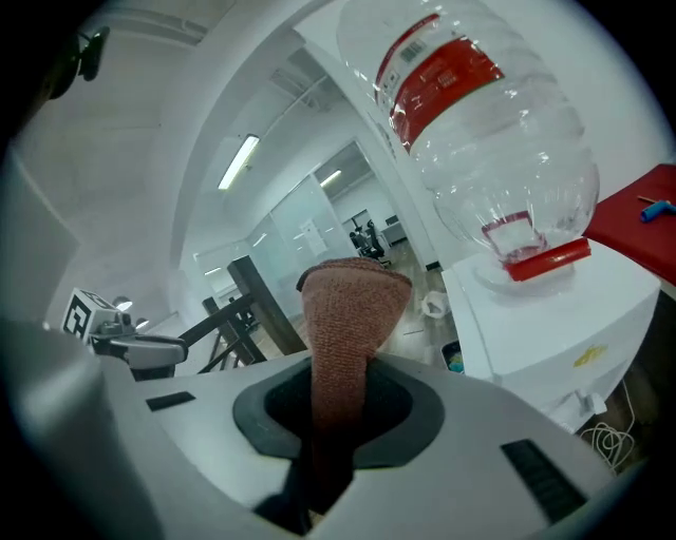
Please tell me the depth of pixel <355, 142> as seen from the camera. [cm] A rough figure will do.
209 centimeters or so.
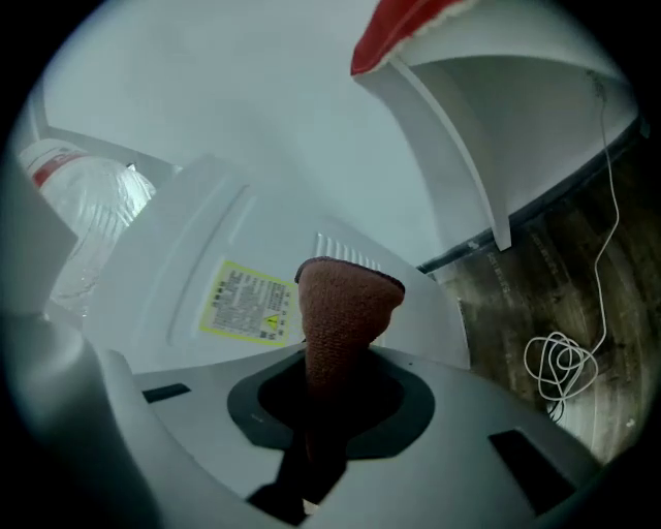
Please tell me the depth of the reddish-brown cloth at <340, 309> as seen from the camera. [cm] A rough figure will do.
8 centimeters or so.
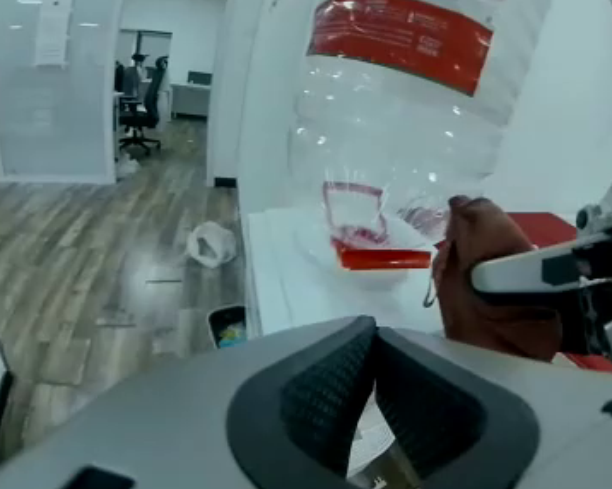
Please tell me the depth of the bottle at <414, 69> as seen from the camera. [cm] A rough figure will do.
15 centimeters or so.
